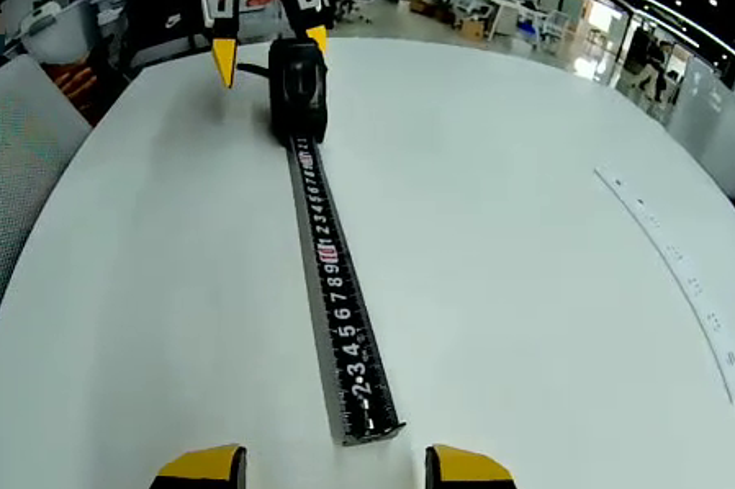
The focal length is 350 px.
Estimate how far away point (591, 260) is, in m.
0.210
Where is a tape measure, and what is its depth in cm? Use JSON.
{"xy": [349, 352], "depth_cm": 15.0}
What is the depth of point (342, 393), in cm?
13.8
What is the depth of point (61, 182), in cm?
24.8
